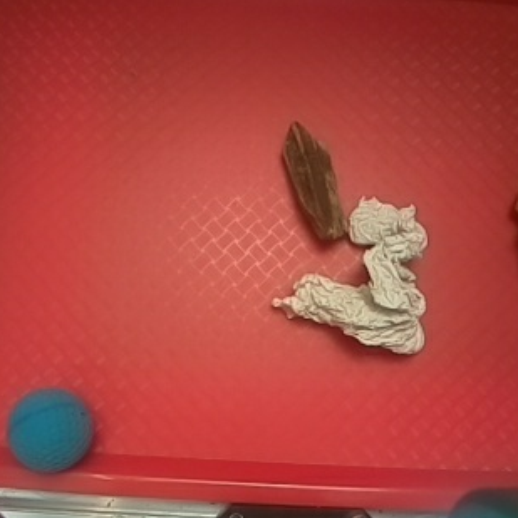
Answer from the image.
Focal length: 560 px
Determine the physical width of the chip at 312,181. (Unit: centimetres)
2
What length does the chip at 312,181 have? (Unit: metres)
0.07
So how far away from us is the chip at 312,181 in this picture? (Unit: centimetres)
29
